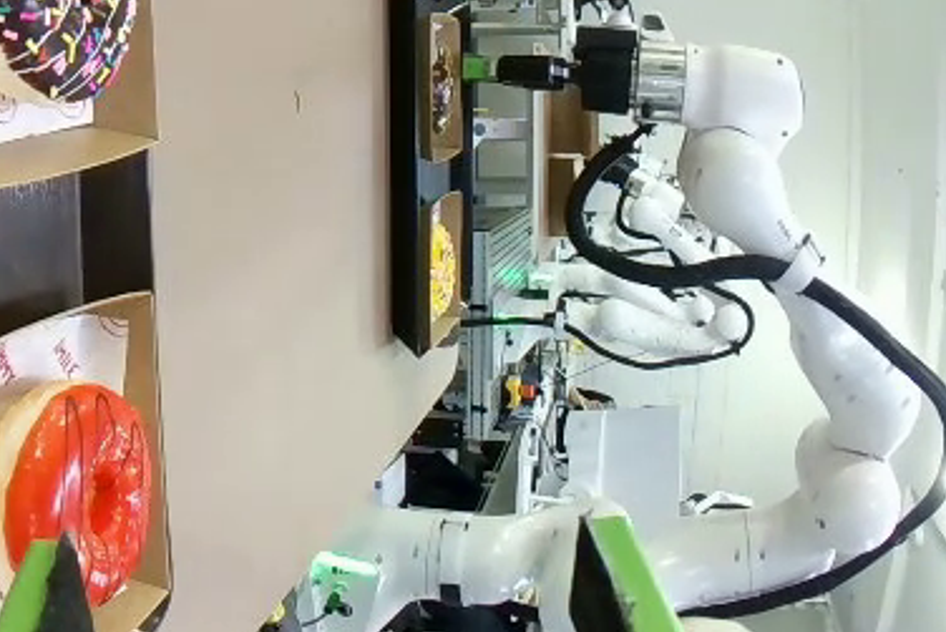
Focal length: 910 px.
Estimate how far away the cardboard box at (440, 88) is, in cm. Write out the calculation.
Real size ≈ 14.8 cm
Endpoints: (438, 13), (443, 159)
Size in the image = √((443 − 438)² + (159 − 13)²) = 146 px
Distance = focal length × real size / size in the image = 910 × 14.8 / 146 = 92.2 cm
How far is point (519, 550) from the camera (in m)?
1.04
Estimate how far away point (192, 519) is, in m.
0.50
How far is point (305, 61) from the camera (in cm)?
66.5
